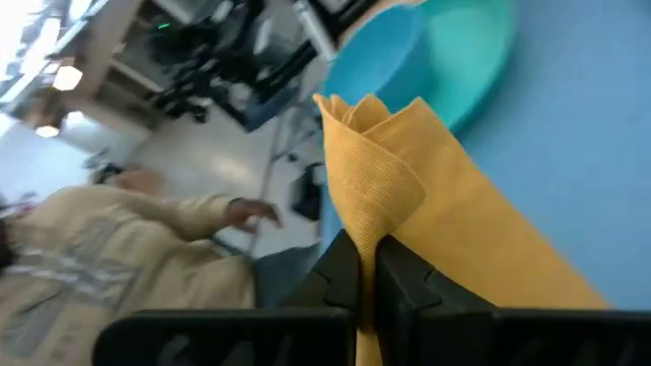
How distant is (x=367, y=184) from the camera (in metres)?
0.094

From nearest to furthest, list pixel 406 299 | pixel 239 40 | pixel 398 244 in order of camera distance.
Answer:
pixel 406 299
pixel 398 244
pixel 239 40

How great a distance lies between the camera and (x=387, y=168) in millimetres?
94

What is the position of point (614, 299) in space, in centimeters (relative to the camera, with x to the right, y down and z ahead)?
(16.5, 6.6, 18.6)

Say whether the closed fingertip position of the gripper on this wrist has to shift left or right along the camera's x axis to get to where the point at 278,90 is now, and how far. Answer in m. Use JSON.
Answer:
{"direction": "left", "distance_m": 0.126}

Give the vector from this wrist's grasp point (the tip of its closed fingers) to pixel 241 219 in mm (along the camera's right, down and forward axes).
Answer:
(-168, 45, 499)

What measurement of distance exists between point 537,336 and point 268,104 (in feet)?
2.627

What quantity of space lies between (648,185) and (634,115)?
0.178ft

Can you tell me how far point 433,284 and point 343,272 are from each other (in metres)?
0.019

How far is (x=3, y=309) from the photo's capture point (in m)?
0.365

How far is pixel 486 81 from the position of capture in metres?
0.296

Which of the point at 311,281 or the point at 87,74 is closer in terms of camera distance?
the point at 311,281

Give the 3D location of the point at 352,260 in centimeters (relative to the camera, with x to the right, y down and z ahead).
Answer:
(0.6, 1.8, 7.9)

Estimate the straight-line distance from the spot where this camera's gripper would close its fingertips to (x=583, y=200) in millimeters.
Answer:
198

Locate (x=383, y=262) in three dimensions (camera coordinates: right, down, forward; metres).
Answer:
(0.014, 0.019, 0.078)

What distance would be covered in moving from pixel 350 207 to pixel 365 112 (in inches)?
1.65

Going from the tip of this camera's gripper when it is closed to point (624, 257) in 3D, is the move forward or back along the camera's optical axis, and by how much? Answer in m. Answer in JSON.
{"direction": "forward", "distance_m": 0.082}

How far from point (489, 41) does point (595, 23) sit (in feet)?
0.288

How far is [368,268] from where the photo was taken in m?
0.087

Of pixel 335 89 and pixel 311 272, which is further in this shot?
pixel 335 89

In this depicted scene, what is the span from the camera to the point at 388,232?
9.5cm

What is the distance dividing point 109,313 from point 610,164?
1.730ft

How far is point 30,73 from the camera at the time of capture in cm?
339.8

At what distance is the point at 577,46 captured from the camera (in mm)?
275

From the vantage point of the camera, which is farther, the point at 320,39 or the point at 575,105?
the point at 320,39

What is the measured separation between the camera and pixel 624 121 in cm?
22.4

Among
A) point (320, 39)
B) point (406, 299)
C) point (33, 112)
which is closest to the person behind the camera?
point (406, 299)
